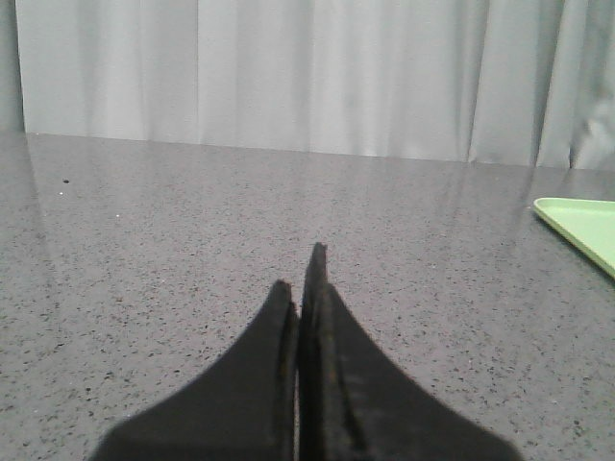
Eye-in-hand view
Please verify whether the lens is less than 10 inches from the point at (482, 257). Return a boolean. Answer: False
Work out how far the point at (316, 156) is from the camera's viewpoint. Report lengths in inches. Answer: 29.4
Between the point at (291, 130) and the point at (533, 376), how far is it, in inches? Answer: 22.1
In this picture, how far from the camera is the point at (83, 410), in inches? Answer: 8.7
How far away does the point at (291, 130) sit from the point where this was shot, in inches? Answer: 29.8
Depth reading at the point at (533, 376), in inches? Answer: 10.3
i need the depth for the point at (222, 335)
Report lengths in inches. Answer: 11.1
